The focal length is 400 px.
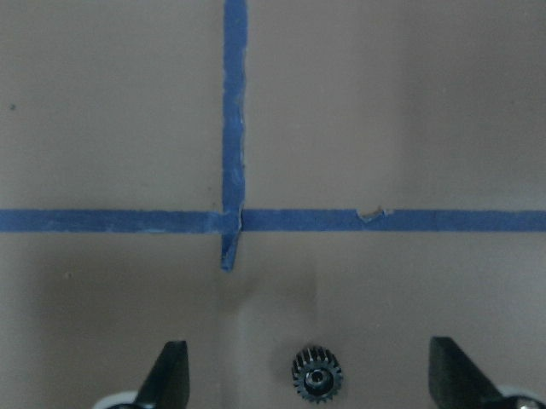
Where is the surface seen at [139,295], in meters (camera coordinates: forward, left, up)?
(0.175, 0.060, -0.039)

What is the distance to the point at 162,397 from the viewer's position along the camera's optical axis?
0.113 m

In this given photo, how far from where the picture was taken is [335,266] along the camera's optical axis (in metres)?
0.178

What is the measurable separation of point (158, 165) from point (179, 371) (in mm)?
84

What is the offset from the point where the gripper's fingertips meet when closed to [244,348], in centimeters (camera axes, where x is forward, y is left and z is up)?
(1.9, 2.6, -0.7)

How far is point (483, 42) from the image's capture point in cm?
17.3

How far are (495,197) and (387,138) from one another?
0.057m

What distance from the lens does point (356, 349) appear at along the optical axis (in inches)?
7.17

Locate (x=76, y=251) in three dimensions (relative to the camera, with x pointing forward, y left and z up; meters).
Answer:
(0.172, 0.086, -0.020)

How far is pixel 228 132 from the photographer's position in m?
0.170

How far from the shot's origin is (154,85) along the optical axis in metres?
0.167

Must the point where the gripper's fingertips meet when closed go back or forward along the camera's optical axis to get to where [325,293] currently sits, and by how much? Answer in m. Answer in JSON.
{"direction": "forward", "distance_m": 0.019}

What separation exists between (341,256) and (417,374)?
0.067 m

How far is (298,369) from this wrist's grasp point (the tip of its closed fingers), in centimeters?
2.3

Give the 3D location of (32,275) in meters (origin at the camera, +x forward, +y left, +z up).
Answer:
(0.172, 0.105, -0.030)

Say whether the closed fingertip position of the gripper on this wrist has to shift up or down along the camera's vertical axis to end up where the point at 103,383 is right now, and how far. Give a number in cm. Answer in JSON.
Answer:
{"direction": "down", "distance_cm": 2.2}

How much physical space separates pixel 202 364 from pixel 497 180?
0.157 meters

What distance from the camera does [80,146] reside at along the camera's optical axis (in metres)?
0.168

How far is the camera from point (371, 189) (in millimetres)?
176

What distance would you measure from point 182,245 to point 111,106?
6.7 centimetres

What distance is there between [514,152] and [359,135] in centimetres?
7.1

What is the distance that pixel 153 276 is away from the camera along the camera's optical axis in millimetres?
174
